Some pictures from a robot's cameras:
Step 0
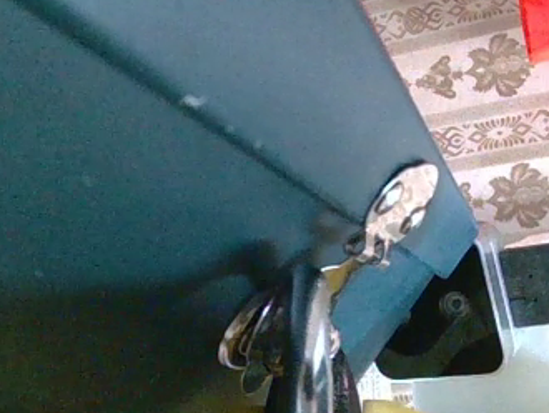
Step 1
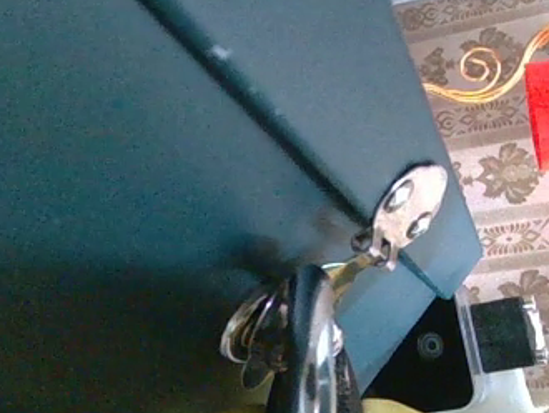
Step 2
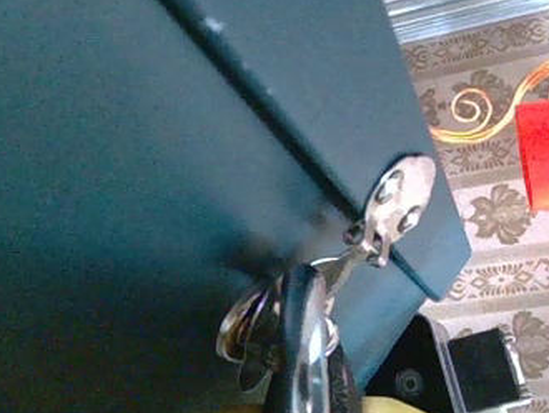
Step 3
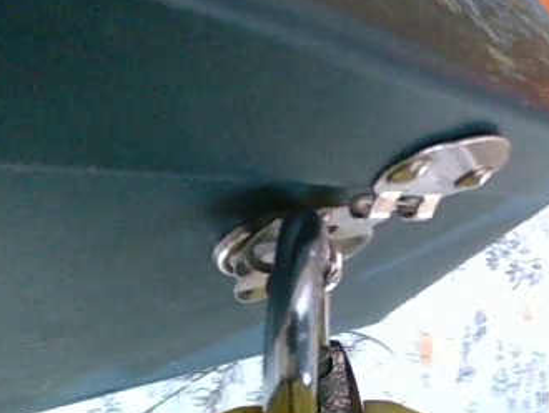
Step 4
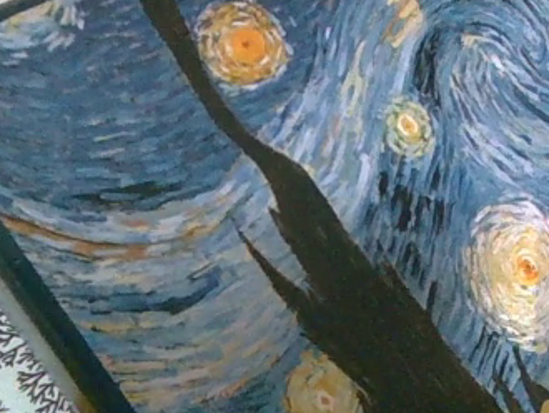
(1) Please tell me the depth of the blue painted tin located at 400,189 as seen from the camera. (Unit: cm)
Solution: ~9.5 centimetres
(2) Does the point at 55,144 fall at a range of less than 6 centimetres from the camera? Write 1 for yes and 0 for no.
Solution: 0
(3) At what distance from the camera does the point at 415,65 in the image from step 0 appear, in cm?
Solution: ~71.3 centimetres
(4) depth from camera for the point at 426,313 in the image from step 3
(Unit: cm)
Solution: ~30.4 centimetres
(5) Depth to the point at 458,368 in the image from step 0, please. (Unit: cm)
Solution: ~18.4 centimetres
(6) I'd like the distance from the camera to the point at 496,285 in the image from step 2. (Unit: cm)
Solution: ~68.1 centimetres
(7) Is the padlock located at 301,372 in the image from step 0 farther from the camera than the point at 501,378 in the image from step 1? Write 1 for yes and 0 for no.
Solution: 0
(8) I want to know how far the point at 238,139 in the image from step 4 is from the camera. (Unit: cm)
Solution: ~8.5 centimetres
